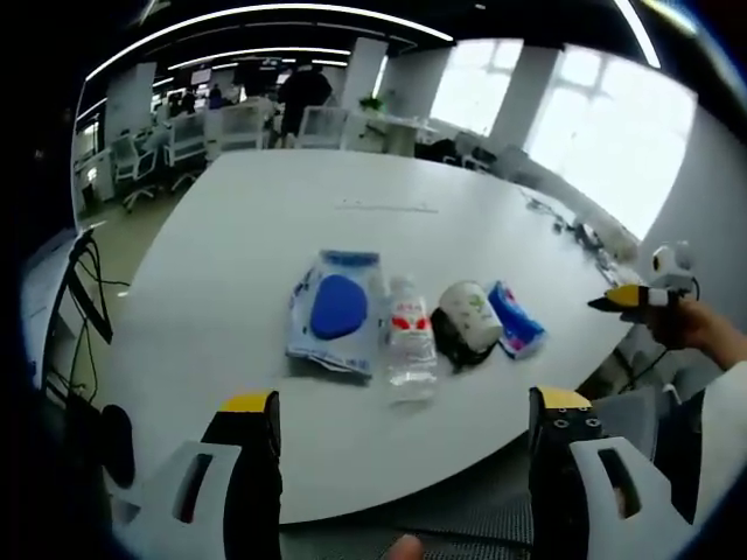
Q: Real-world size check: the white cup or the small blue tissue pack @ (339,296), which is smaller?
A: the white cup
Q: For the white cup, the stationary target, which direction must the small blue tissue pack be moved horizontally in the image?
A: right
